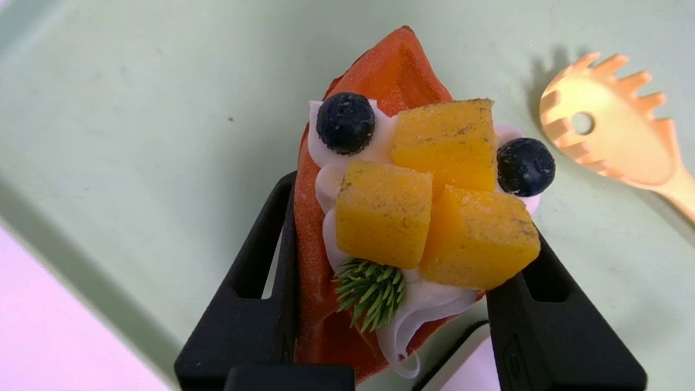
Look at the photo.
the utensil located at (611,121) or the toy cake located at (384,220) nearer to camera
The toy cake.
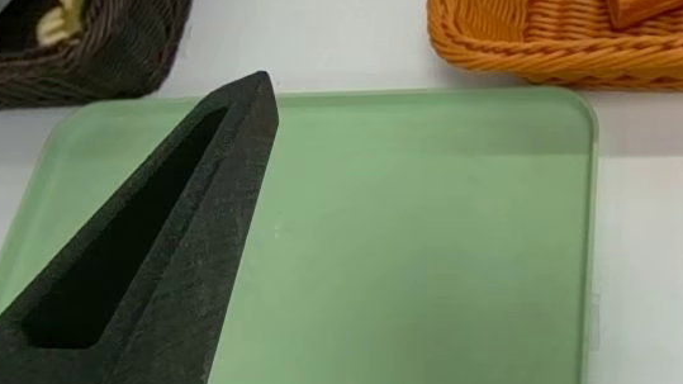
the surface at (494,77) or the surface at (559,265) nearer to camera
The surface at (559,265).
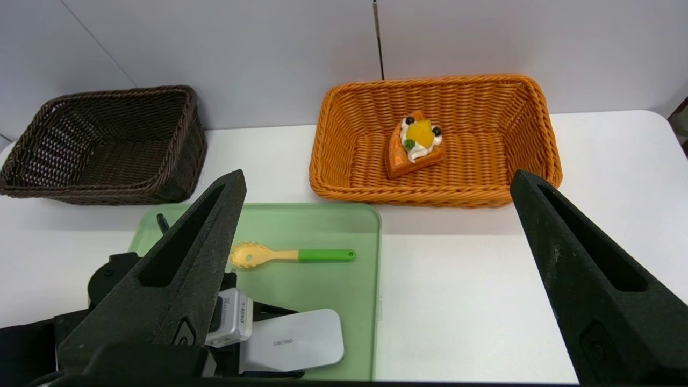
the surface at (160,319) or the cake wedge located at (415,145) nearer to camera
The surface at (160,319).
